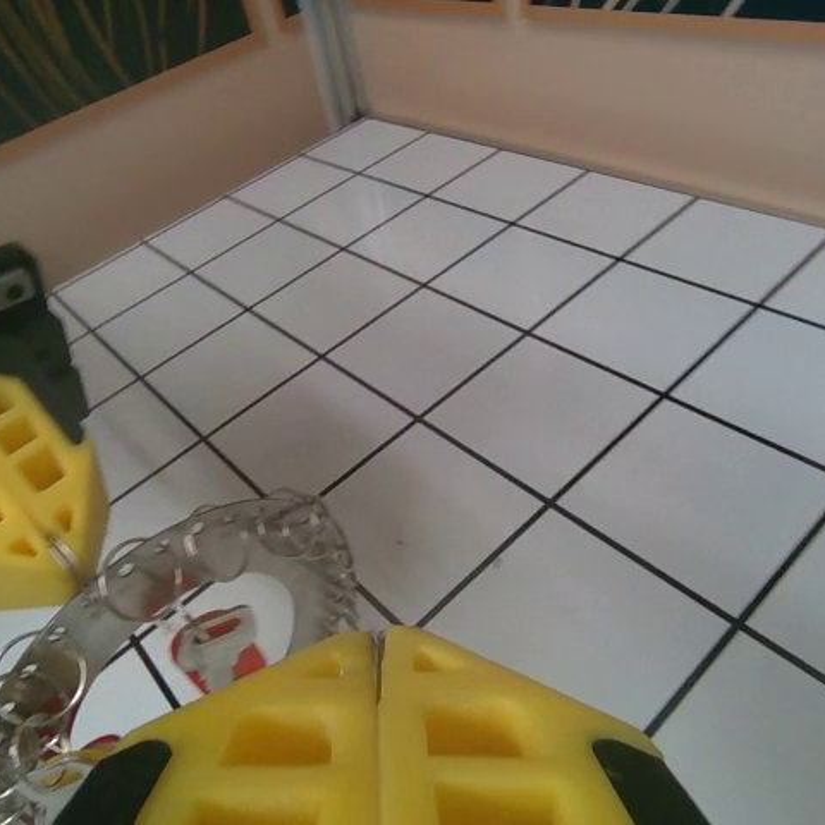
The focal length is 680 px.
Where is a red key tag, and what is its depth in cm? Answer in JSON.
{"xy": [217, 652], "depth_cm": 20.2}
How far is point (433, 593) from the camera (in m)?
0.328
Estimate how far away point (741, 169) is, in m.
0.510
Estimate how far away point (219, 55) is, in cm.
72.5
